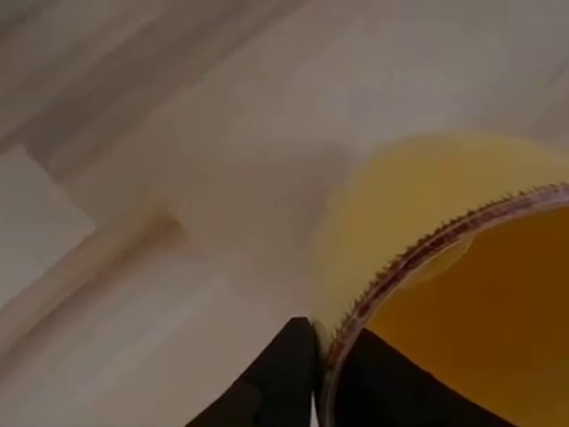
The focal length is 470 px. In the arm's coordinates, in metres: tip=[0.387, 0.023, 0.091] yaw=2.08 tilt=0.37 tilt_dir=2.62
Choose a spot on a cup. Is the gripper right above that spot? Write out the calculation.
Cup: at (566, 317)
Going straight down, the gripper lands at: (236, 274)
Error right in the picture ≈ 0.071 m
Error up in the picture ≈ 0.000 m
Picture right, in the arm's axes = (cos(yaw), sin(yaw)) = (cos(2.08), sin(2.08)) = (-0.487, 0.873)
Picture up, in the arm's axes = (-sin(yaw), cos(yaw)) = (-0.873, -0.487)
Move = error right × picture right + error up × picture up = 0.071 × (-0.487, 0.873) + 0.000 × (-0.873, -0.487) = (-0.035, 0.062) m
New position = tip + move = (0.387, 0.023) + (-0.035, 0.062) = (0.352, 0.085) m
Distance to move = √((-0.035)² + 0.062²) = 0.071 m
Lined up (within 0.02 m)? 0.071 ≥ 0.02, so no
